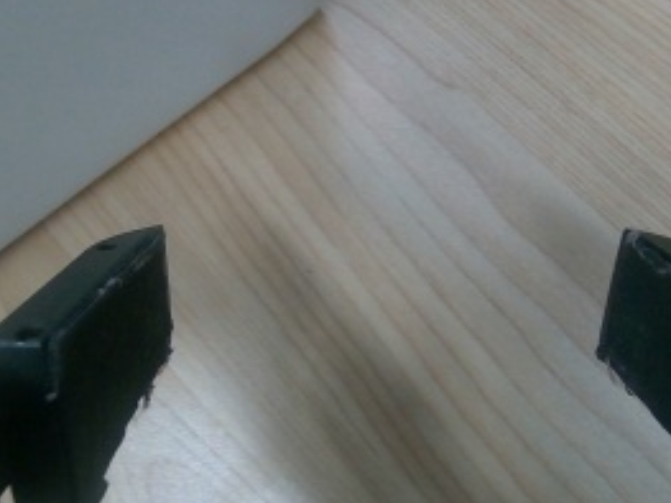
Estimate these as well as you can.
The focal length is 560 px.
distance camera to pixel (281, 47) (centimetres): 17.4
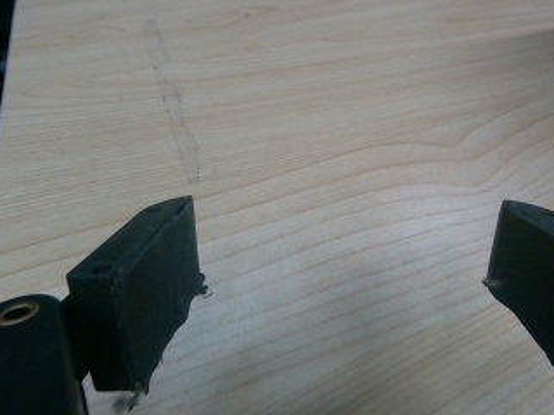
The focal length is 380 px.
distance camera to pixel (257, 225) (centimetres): 15.2
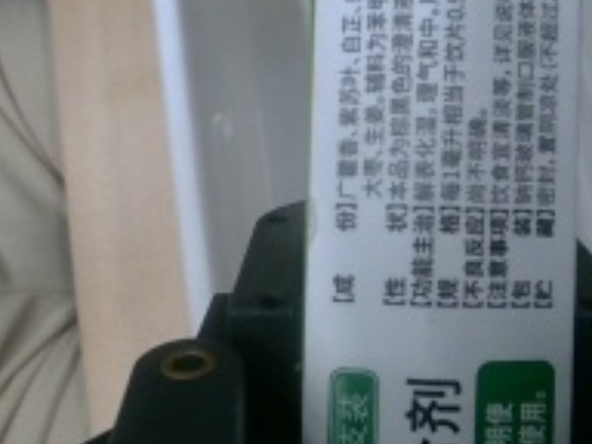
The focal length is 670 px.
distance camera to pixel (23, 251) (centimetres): 37.9
